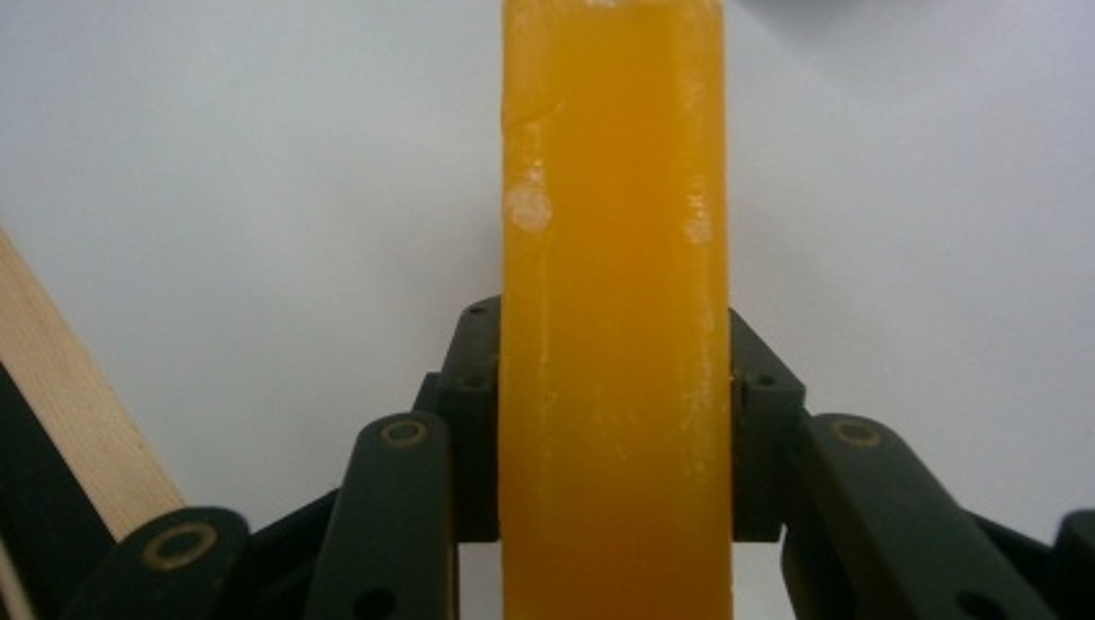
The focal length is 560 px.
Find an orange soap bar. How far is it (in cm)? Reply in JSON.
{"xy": [613, 401], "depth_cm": 6.9}
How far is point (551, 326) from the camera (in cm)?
6.9
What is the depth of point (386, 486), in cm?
6.2
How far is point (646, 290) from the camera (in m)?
0.069
